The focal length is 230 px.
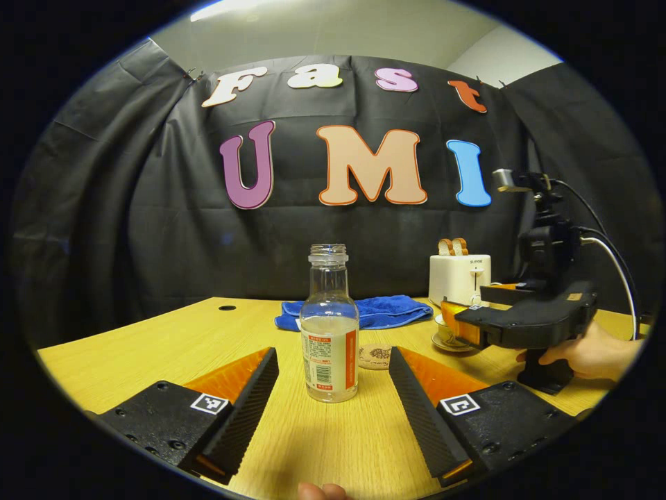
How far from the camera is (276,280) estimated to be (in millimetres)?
694

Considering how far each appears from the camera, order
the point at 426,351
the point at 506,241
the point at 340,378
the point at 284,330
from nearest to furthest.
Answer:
the point at 340,378, the point at 426,351, the point at 284,330, the point at 506,241

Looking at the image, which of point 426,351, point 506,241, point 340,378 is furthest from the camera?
point 506,241

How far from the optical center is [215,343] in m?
0.34

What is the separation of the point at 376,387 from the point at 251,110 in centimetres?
98.3

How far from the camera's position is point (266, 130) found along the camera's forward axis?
2.111 feet

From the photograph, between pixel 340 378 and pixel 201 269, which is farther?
pixel 201 269

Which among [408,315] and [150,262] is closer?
[408,315]

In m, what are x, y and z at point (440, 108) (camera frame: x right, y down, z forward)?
(0.423, -0.639, 0.632)

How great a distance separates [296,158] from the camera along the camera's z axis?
2.105 feet

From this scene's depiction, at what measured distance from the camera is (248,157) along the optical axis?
2.173 feet

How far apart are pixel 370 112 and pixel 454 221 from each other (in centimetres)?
52.0

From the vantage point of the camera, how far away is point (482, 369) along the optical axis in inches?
8.36

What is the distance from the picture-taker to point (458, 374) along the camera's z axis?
0.309 feet

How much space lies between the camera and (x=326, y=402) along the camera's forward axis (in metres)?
0.19

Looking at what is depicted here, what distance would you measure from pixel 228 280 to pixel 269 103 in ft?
2.48

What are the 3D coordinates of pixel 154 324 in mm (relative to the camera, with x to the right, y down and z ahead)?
(-439, 204, 383)

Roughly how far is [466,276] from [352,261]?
33.0 cm

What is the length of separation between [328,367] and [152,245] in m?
0.84

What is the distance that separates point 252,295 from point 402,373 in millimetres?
670

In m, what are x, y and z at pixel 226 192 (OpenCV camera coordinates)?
(-0.370, -0.229, 0.684)

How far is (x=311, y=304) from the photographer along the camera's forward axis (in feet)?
0.65

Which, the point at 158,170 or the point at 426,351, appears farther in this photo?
the point at 158,170
